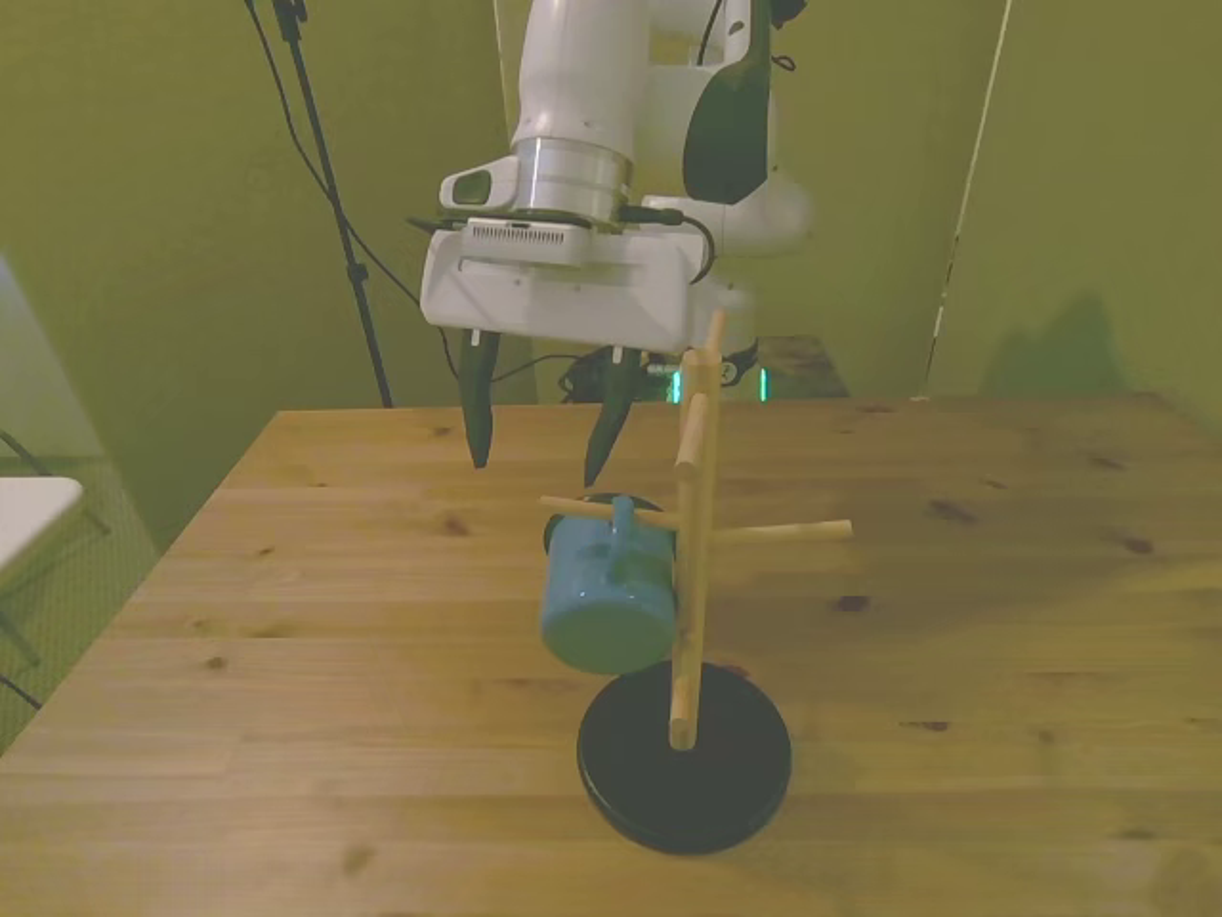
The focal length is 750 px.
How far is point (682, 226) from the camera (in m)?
0.501
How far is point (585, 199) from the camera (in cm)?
48.8
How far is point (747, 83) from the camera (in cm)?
53.3
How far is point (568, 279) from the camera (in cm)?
51.2
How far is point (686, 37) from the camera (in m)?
0.701
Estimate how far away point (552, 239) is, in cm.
50.0
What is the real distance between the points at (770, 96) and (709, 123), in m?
0.053
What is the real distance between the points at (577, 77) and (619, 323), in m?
0.157
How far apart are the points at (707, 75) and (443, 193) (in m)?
0.209
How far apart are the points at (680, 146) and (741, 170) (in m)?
0.048
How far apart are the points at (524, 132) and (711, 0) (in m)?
0.274
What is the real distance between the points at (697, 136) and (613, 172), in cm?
8.7
